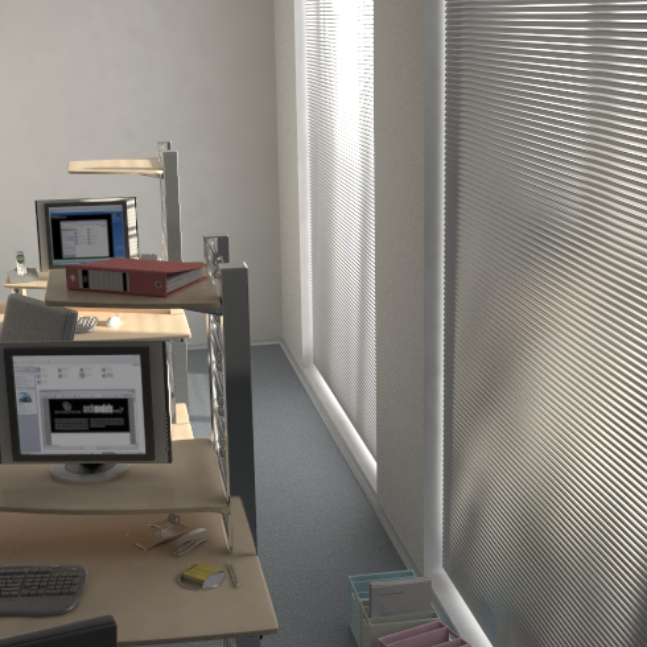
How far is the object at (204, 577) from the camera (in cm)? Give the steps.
Edge pixels: (179, 576), (225, 575)
Actual size: about 12.6 cm
Size in the image = sqrt((225 - 179)^2 + (576 - 575)^2) = 46 px
Focal length: about 1170 px
Distance = focal length * actual size / size in the image = 1170 * 12.6 / 46 = 320.5 cm
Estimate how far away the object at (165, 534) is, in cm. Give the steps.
Edge pixels: (136, 546), (181, 522)
Actual size: about 15.0 cm
Size in the image = sqrt((181 - 136)^2 + (546 - 522)^2) = 51 px
Distance = focal length * actual size / size in the image = 1170 * 15.0 / 51 = 344.1 cm
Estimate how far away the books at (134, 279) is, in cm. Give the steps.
Edge pixels: (64, 269), (202, 276)
Actual size: about 39.7 cm
Size in the image = sqrt((202 - 64)^2 + (276 - 269)^2) = 138 px
Distance = focal length * actual size / size in the image = 1170 * 39.7 / 138 = 336.6 cm
